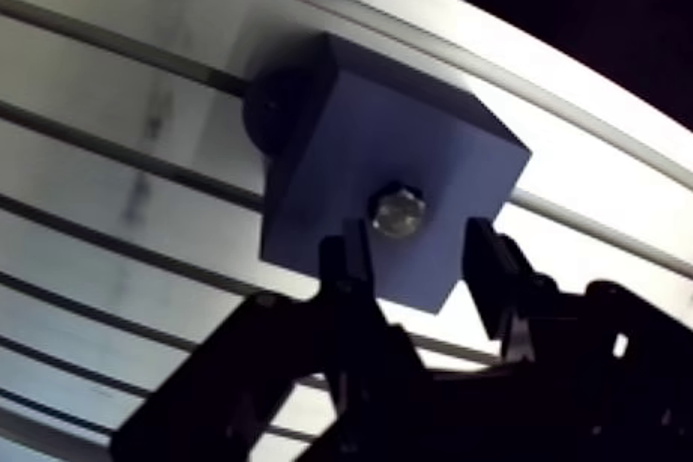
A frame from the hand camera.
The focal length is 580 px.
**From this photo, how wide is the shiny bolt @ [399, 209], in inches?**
0.8 inches

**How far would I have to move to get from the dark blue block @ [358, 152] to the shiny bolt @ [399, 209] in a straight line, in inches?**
0.9 inches

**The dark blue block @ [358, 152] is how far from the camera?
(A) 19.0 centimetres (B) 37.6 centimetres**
A

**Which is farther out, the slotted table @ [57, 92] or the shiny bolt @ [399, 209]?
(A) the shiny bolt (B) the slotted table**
B

